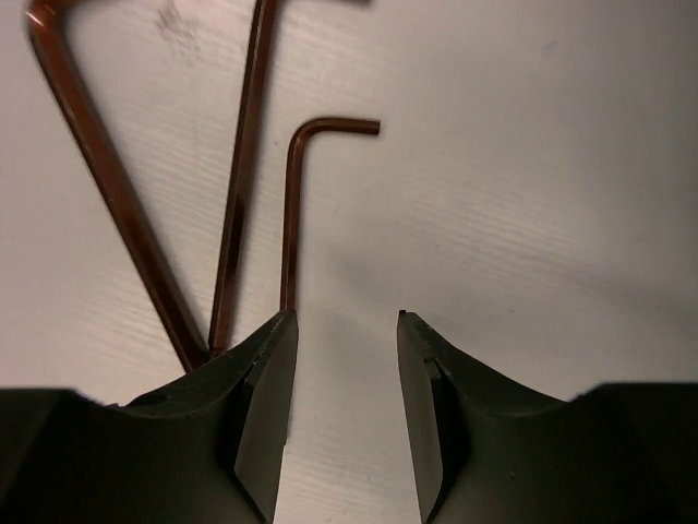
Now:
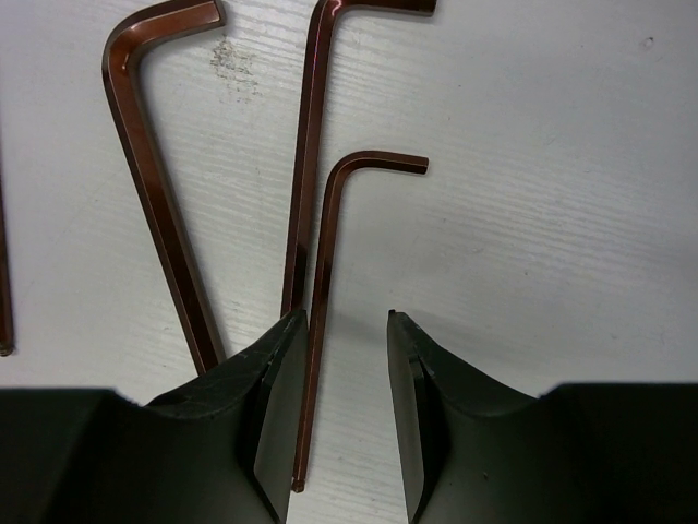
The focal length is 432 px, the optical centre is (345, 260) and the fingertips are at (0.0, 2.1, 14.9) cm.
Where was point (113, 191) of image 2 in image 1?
[52, 147]
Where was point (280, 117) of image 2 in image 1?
[220, 82]
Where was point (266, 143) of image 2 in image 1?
[205, 106]
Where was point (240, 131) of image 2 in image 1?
[181, 92]
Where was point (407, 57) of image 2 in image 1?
[338, 39]
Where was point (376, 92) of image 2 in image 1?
[309, 67]
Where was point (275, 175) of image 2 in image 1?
[212, 136]
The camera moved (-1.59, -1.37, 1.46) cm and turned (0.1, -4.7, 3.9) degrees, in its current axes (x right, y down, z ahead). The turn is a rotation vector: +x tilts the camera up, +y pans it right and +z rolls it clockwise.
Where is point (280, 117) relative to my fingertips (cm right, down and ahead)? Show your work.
Same point in image 1: (220, 82)
Lens distortion: small
Without the rotation = (220, 82) rotated by (-0.1, 4.7, -3.9) degrees = (246, 94)
Disparity in x = 246 - 280 = -34 px
Pixels from centre = 246 - 345 = -99 px
Depth = (focal length * move right - pixels from centre * move ahead) / disparity = (432 * (-1.59) - (-99) * 1.46) / (-34) = (-686.88 - (-144.54)) / (-34) = -542.34 / (-34) = 16.0 cm
Right of the camera = (x - centre x) * depth / focal length = (280 - 345) * 16.0 / 432 = -2.4 cm
Down from the camera = (y - centre y) * depth / focal length = (117 - 260) * 16.0 / 432 = -5.3 cm
From the fingertips = (right, down, depth) - fingertips = (-2.4, -5.3, 16.0) - (0.0, 2.1, 14.9) = (-2.4, -7.4, 1.1) cm
Would closing now pinch that exact spot? no
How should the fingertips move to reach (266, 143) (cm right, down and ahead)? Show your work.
Same point in image 1: (205, 106)
Lens distortion: small
Without the rotation = (205, 106) rotated by (-0.1, 4.7, -3.9) degrees = (234, 119)
Disparity in x = 234 - 266 = -32 px
Pixels from centre = 234 - 345 = -111 px
Depth = (focal length * move right - pixels from centre * move ahead) / disparity = (432 * (-1.59) - (-111) * 1.46) / (-32) = (-686.88 - (-162.06)) / (-32) = -524.82 / (-32) = 16.4 cm
Right of the camera = (x - centre x) * depth / focal length = (266 - 345) * 16.4 / 432 = -3.0 cm
Down from the camera = (y - centre y) * depth / focal length = (143 - 260) * 16.4 / 432 = -4.4 cm
From the fingertips = (right, down, depth) - fingertips = (-3.0, -4.4, 16.4) - (0.0, 2.1, 14.9) = (-3.0, -6.5, 1.5) cm
Would closing now pinch that exact spot? no
